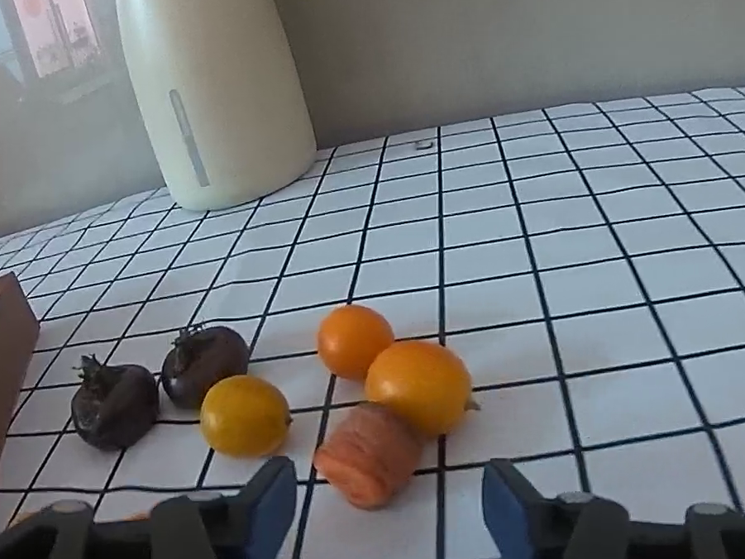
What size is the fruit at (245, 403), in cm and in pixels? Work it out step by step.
True span ≈ 3.0 cm
Endpoints: (245, 375), (245, 456)
Apparent span = 456 - 375 = 81 px
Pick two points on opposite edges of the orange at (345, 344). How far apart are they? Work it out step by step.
True span ≈ 2.9 cm
Endpoints: (328, 368), (373, 310)
Apparent span = √((373 - 328)² + (368 - 310)²) = 73 px
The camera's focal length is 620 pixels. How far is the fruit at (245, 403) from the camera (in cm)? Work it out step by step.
Distance from the camera = focal length · true span / apparent span = 620 · 3.0 / 81 = 23.0 cm
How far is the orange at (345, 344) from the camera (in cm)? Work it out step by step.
Distance from the camera = focal length · true span / apparent span = 620 · 2.9 / 73 = 24.6 cm
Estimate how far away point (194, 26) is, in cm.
39.0
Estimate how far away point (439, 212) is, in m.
0.372
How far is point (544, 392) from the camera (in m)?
0.225
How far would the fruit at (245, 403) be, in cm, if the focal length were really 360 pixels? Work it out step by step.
Distance from the camera = focal length · true span / apparent span = 360 · 3.0 / 81 = 13.3 cm
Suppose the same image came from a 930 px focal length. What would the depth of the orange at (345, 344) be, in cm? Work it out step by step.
Distance from the camera = focal length · true span / apparent span = 930 · 2.9 / 73 = 36.9 cm
